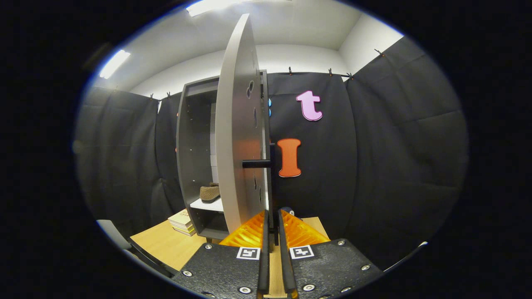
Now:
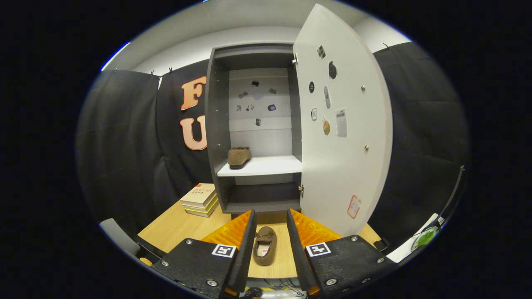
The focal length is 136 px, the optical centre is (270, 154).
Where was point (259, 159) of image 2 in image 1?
hidden
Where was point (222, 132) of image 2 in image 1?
[199, 168]
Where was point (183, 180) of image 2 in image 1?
[178, 201]
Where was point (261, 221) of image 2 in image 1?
hidden
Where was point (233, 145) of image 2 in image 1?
[214, 179]
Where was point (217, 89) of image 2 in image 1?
[192, 128]
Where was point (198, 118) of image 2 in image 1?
hidden
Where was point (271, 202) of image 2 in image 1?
hidden
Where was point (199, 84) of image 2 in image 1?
hidden
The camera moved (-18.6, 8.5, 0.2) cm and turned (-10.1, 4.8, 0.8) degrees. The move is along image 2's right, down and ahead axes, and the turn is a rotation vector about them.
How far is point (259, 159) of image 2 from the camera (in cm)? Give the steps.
In image 1: hidden, so can't triangulate
Estimated depth ≈ 65.4 cm
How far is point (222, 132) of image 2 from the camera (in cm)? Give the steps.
In image 1: (199, 168)
Lens distortion: too large to triangulate
Estimated depth ≈ 58.9 cm
